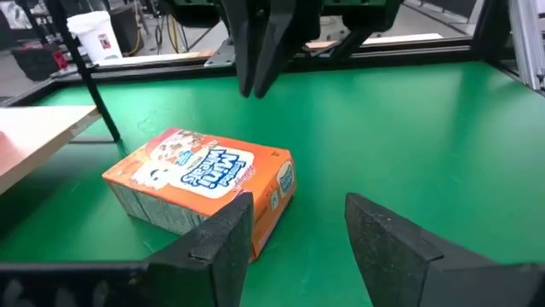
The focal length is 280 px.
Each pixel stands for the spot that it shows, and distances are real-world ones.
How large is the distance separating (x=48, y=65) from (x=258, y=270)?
13.755 ft

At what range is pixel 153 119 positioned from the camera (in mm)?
356

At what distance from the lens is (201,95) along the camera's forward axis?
404mm

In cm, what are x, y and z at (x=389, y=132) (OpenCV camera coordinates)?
(11.9, -2.4, 28.4)

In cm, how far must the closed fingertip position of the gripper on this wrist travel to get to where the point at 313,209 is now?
10.5

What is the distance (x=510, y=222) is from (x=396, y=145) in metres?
0.11

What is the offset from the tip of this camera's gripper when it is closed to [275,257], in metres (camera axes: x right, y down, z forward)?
(-0.010, 0.047, 0.070)

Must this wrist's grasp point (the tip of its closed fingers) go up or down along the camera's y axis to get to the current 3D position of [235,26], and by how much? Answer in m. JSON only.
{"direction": "up", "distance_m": 0.112}

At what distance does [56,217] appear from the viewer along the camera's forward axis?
0.23 m

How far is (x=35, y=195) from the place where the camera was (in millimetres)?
253

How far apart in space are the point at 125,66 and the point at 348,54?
0.41 meters

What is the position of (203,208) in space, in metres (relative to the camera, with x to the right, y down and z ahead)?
(-0.042, 0.031, 0.163)

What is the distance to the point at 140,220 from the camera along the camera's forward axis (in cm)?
21.6

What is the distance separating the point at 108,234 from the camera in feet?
0.68

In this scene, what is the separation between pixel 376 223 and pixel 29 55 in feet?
14.32

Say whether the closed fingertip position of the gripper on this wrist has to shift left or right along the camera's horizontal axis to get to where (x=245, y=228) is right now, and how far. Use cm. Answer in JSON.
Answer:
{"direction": "left", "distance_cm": 1.9}

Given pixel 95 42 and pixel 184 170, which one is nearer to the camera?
pixel 184 170

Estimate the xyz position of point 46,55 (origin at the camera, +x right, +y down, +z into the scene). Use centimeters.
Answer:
(-263.4, -115.4, 314.6)

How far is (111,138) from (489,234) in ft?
1.21

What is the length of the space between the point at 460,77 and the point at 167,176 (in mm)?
400

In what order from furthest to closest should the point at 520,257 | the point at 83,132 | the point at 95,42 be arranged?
the point at 95,42 > the point at 83,132 > the point at 520,257

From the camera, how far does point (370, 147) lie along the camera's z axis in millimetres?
267

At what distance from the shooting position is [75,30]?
3.14 meters

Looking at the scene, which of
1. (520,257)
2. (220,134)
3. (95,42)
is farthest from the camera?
(95,42)

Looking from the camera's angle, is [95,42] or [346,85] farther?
[95,42]

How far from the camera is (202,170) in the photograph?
0.629ft

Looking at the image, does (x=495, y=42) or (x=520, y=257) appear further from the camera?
(x=495, y=42)
